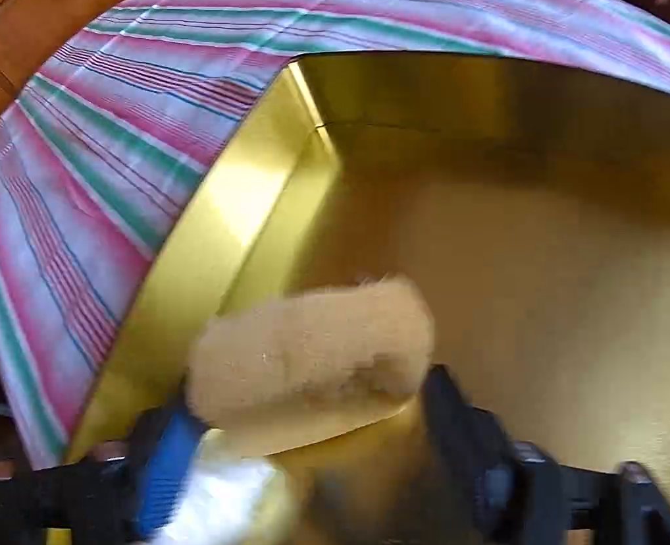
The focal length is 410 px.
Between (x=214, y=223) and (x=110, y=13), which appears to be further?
(x=110, y=13)

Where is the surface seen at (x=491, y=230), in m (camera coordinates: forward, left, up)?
(0.175, -0.072, 0.019)

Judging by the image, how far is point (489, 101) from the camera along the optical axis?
0.573 feet

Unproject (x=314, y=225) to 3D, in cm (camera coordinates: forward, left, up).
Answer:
(20.2, 1.0, 2.3)

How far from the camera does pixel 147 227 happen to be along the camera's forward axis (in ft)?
0.787

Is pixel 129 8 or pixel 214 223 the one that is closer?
pixel 214 223

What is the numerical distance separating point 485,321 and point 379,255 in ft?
0.186

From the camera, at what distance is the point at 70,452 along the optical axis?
0.395ft

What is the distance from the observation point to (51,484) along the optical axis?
0.063 meters

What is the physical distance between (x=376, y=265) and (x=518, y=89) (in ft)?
0.355

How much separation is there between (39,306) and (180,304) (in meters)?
0.165

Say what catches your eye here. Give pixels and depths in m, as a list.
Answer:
- tan spongy block (312,350): 0.096 m
- tray (620,113): 0.143 m

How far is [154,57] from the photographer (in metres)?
0.365

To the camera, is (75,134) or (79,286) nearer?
(79,286)

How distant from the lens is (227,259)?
189mm

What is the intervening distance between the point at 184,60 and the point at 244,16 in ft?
0.254

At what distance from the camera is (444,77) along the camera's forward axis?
0.173 metres

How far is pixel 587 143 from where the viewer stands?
168 mm
